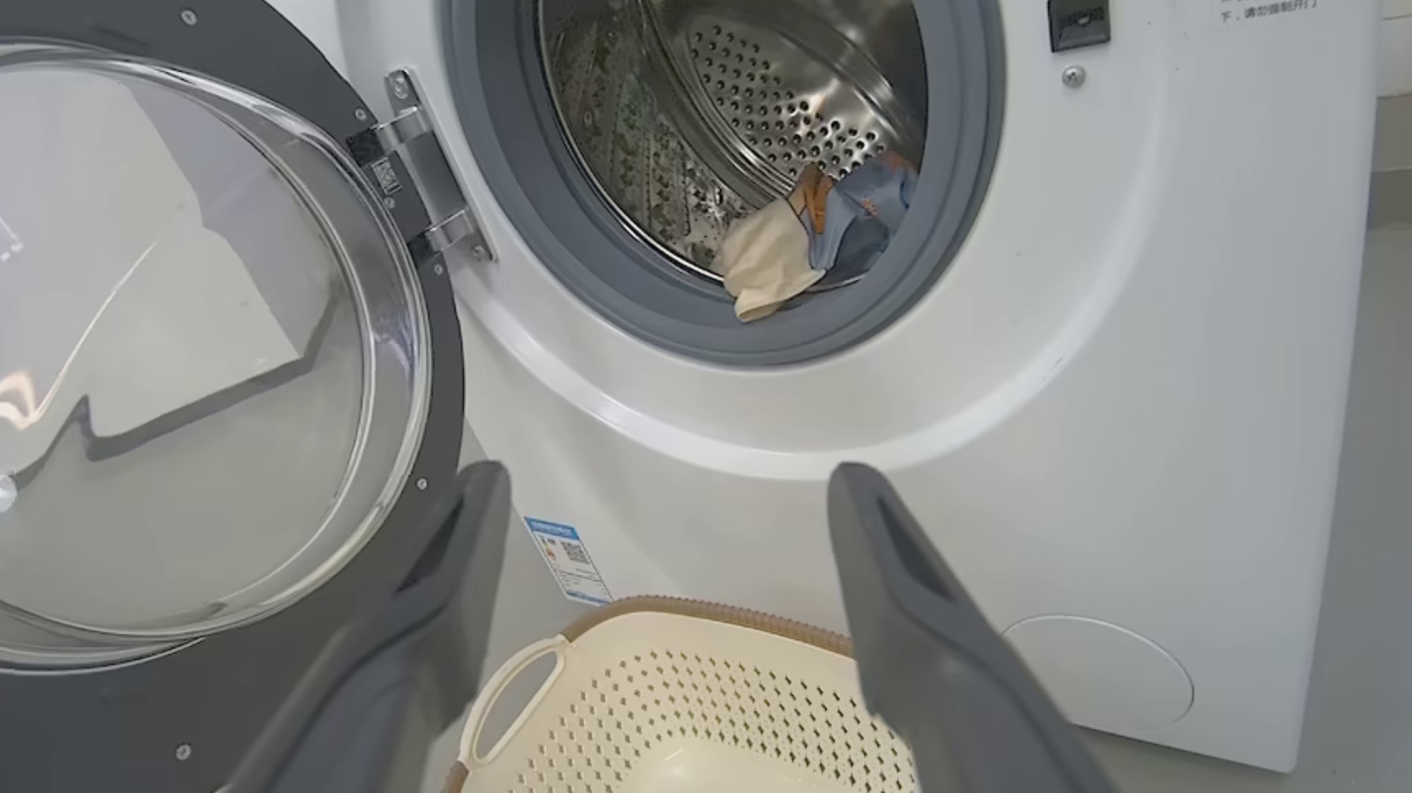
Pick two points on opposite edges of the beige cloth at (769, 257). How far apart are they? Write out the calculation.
Real span ≈ 6.3 cm
Edges: (725, 283), (808, 236)
Span in pixels = √((808 − 725)² + (283 − 236)²) = 95 px
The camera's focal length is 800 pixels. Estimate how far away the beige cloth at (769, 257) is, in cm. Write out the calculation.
Distance from the camera = focal length × real span ÷ span in pixels = 800 × 6.3 ÷ 95 = 53.1 cm
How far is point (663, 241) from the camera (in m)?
0.570
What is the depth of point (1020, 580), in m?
0.446
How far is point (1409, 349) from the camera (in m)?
0.682
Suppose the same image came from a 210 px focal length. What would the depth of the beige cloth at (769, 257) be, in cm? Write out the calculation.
Distance from the camera = focal length × real span ÷ span in pixels = 210 × 6.3 ÷ 95 = 13.9 cm
